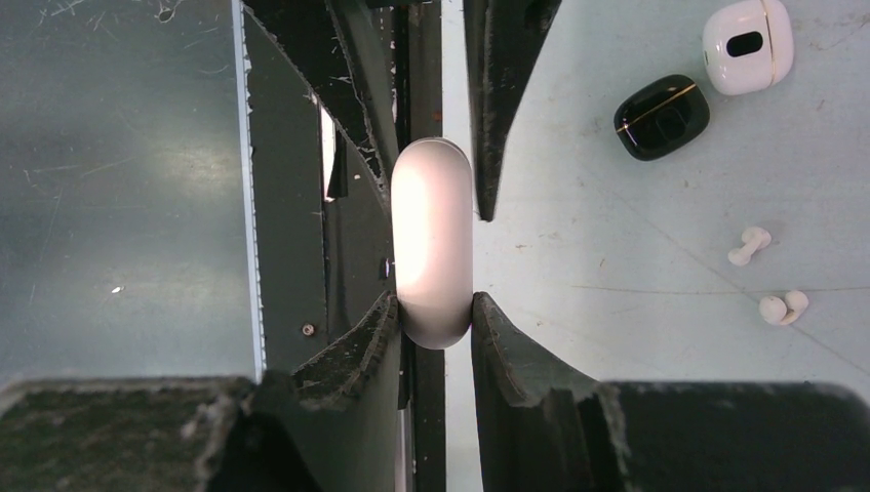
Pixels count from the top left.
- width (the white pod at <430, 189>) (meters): 0.023
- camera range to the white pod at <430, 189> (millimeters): 121
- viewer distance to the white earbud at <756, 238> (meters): 0.276
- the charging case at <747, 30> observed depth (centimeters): 25.8
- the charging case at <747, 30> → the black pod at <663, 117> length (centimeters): 6.5
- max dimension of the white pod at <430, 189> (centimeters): 6.3
